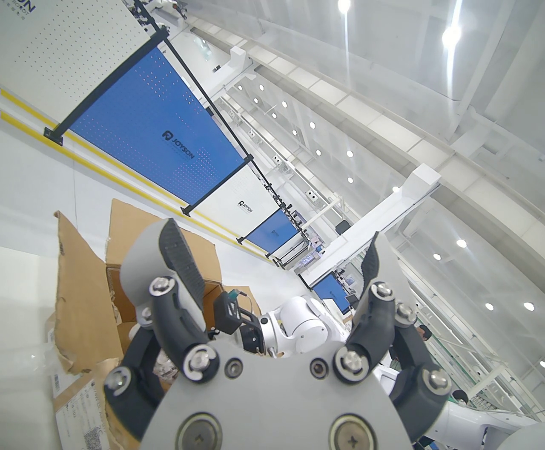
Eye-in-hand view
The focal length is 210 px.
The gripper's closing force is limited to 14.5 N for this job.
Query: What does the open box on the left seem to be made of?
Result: Brown cardboard
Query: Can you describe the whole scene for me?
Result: The view is tilted and shows a large, bright indoor hall with many ceiling lights and a row of blue and white partitions. In the foreground is a grey and black gripper, with an open box behind it on the left. A white robot arm with a dark end is near the box, and more equipment can be seen farther back.
Query: Distance from camera: which is greater, the wall panels at pixel (x=178, y=145) or the point at pixel (x=80, y=422)?
Result: the wall panels
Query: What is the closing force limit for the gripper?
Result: The gripper's closing force is limited to 14.5 N.
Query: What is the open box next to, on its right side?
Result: A white robot arm with a dark end
